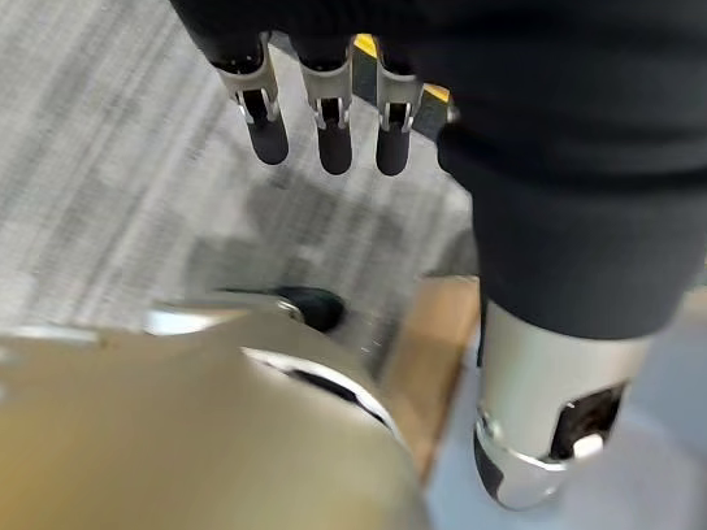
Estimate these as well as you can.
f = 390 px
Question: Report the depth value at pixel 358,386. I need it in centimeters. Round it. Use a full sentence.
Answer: Relative to the camera, pixel 358,386 sits at a depth of 15 centimeters.

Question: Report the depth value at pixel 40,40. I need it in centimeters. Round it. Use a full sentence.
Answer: Relative to the camera, pixel 40,40 sits at a depth of 54 centimeters.

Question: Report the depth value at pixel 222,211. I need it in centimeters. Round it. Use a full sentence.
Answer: Relative to the camera, pixel 222,211 sits at a depth of 56 centimeters.

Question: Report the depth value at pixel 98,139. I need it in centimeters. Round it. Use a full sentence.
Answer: Relative to the camera, pixel 98,139 sits at a depth of 54 centimeters.

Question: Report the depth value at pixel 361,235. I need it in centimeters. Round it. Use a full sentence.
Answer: Relative to the camera, pixel 361,235 sits at a depth of 59 centimeters.

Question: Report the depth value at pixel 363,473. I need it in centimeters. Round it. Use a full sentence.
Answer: Relative to the camera, pixel 363,473 sits at a depth of 11 centimeters.

